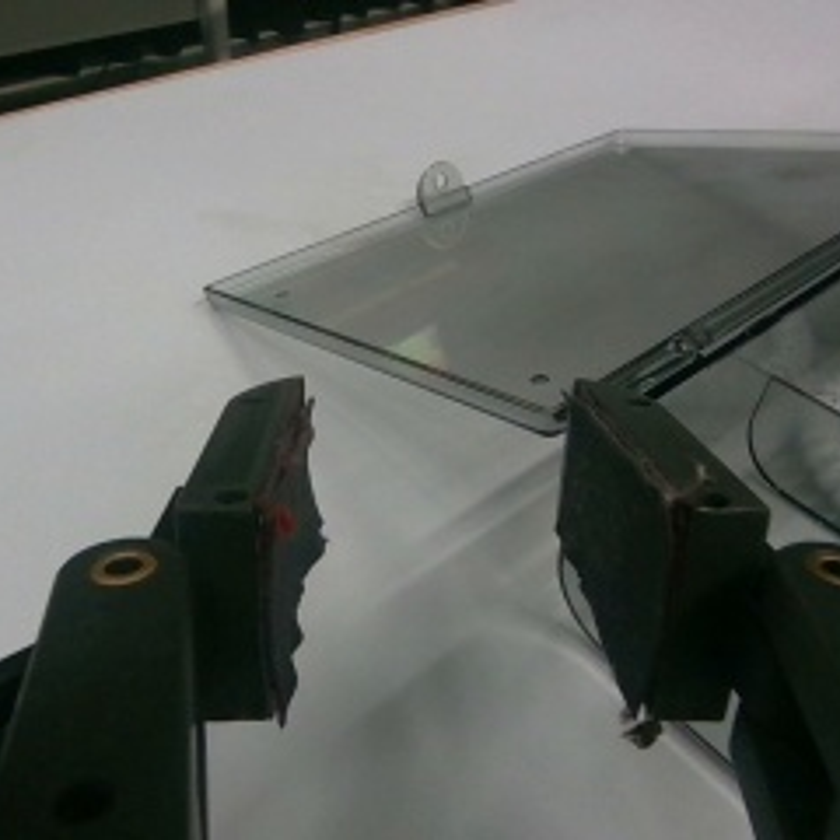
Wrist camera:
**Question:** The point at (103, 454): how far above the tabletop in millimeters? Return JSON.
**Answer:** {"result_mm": 0}

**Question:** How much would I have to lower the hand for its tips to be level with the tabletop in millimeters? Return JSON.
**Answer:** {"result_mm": 41}

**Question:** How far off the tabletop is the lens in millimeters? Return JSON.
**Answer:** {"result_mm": 124}

